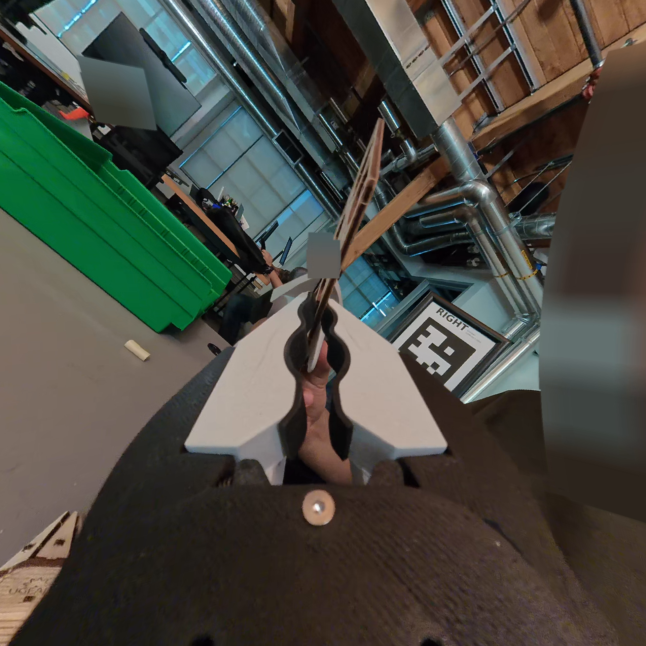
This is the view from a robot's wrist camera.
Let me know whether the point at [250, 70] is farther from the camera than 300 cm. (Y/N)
Y
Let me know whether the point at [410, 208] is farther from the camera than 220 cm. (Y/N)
Y
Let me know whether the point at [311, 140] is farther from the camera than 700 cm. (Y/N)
N
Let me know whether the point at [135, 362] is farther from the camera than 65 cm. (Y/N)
N
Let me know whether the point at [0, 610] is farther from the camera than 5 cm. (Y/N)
Y
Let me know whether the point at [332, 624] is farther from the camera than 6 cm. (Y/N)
N
